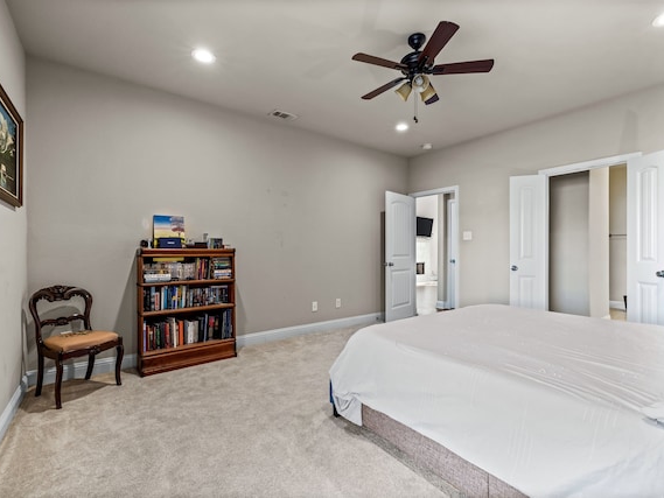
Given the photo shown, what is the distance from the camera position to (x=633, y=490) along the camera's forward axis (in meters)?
0.99

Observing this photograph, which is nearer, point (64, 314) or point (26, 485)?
point (26, 485)

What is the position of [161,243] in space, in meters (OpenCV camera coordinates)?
(-1.60, -0.05, 3.27)

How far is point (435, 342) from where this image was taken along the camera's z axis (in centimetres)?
187

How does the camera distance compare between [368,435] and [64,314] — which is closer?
[368,435]

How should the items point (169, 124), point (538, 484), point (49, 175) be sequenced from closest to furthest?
point (538, 484)
point (49, 175)
point (169, 124)

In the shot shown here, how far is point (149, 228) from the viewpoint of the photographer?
11.1ft

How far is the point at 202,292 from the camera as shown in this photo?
136 inches

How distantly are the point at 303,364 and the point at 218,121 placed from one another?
272 cm

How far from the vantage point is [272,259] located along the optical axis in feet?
13.8

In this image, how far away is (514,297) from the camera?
418 centimetres

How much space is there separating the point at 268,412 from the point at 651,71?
4.18 m

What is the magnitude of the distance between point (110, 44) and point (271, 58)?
1.21 meters

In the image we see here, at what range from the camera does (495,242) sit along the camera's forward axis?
4518 mm

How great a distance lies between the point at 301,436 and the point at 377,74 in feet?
9.44

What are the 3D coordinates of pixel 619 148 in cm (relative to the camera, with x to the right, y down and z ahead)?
(292, -102, 343)

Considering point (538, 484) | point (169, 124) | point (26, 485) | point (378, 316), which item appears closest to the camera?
point (538, 484)

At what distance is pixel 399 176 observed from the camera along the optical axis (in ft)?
18.4

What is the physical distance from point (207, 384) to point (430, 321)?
1.86 metres

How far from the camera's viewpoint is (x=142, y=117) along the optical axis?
11.0 feet

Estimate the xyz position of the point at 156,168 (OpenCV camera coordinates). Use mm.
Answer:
(-1713, -789, 3415)

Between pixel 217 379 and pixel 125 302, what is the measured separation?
117 cm

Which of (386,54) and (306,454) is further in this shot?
(386,54)
